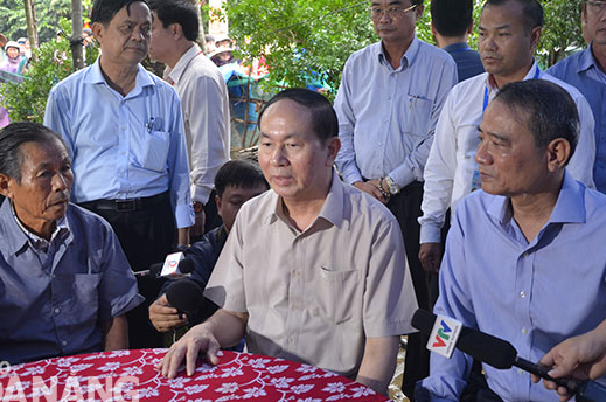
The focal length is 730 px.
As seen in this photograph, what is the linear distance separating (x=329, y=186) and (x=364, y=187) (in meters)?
1.53

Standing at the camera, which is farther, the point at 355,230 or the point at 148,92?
the point at 148,92

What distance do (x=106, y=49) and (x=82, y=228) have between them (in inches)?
54.5

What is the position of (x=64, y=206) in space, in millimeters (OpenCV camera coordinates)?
(-911, 20, 2803)

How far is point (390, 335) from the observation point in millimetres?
2438

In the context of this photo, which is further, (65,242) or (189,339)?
(65,242)

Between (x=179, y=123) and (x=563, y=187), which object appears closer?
(x=563, y=187)

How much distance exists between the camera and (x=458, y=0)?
4721 millimetres

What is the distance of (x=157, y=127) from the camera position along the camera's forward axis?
13.0 ft

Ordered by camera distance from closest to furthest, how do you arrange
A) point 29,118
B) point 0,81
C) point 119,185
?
point 119,185
point 29,118
point 0,81

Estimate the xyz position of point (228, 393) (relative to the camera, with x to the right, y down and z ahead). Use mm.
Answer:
(-209, 537, 2052)

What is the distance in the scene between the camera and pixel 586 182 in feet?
10.3

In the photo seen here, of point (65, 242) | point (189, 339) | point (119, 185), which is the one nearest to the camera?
point (189, 339)

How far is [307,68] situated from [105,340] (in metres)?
6.24

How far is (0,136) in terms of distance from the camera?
113 inches

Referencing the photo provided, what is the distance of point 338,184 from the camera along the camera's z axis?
2585 millimetres

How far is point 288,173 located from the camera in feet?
8.23

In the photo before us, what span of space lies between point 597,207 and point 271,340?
3.84 feet

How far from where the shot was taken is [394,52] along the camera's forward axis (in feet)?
13.9

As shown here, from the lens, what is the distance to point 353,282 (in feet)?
8.19

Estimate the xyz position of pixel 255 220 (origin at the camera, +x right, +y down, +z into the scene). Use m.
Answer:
(-0.17, 0.07, 2.64)

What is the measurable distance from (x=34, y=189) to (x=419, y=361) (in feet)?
7.41

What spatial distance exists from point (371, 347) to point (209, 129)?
7.72 feet
